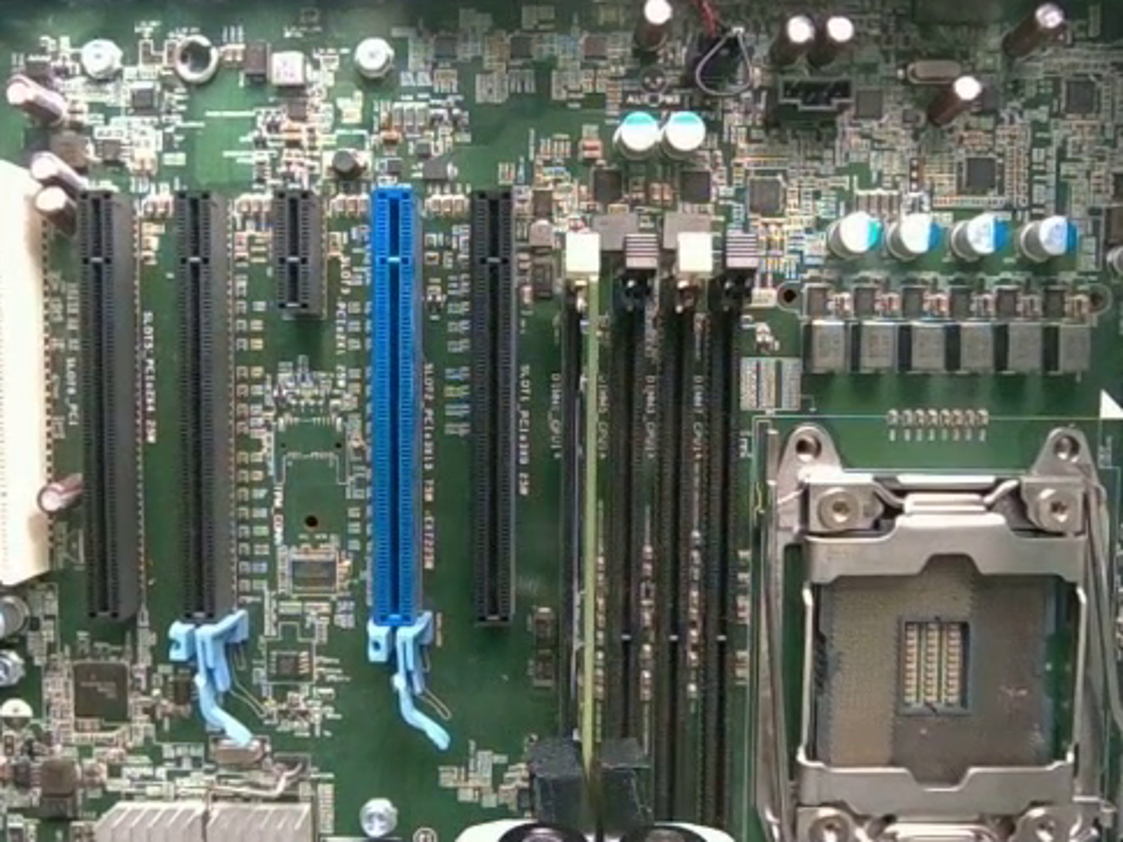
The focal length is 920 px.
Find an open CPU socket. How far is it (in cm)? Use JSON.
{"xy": [931, 652], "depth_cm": 20.0}
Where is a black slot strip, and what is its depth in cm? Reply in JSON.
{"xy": [493, 411], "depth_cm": 19.6}
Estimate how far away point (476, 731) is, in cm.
20.4
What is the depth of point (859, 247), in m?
0.191
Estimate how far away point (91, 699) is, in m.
0.203
